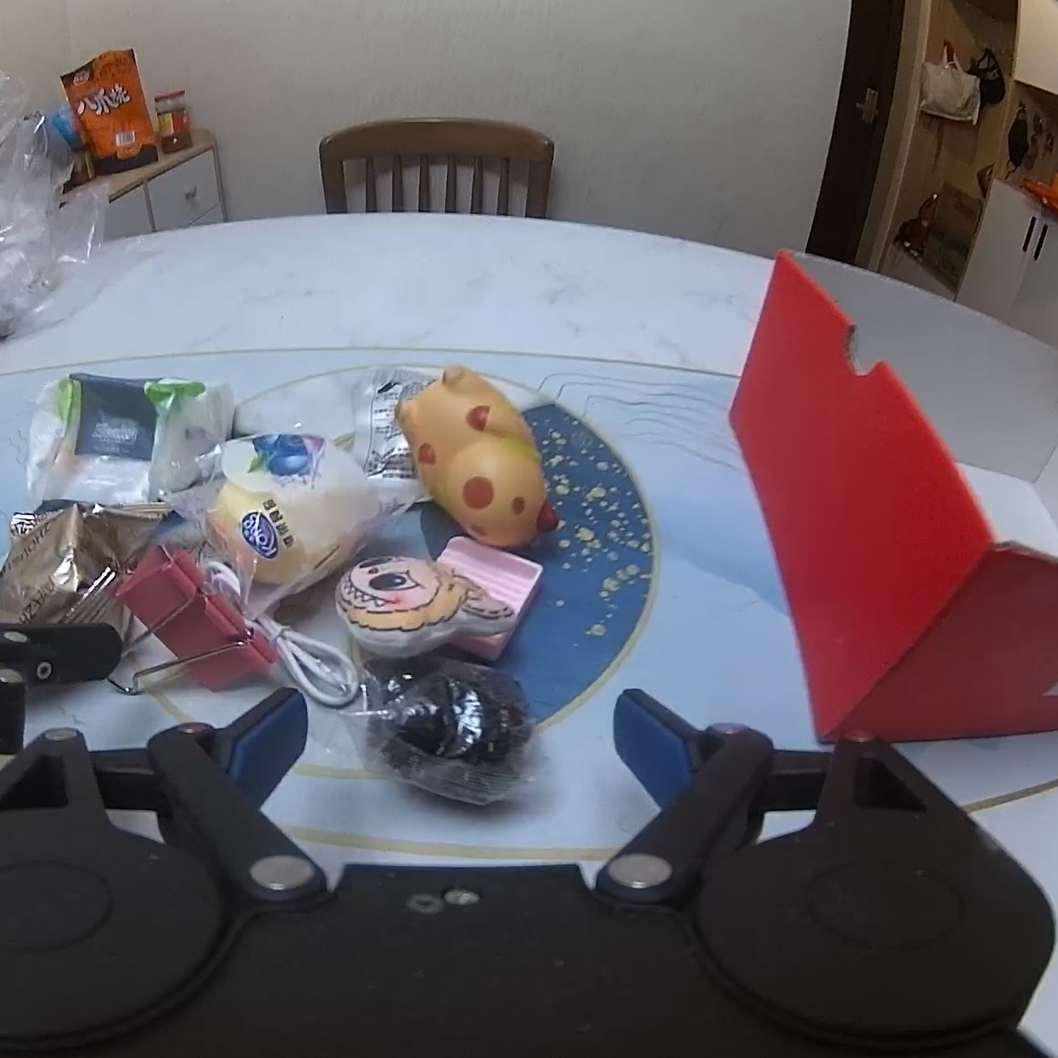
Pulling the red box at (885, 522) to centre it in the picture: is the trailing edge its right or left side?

right

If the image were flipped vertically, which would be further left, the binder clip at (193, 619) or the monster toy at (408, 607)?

the binder clip

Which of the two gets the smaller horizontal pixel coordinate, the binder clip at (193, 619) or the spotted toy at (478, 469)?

the binder clip

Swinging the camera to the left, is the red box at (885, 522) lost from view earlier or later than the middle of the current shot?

earlier

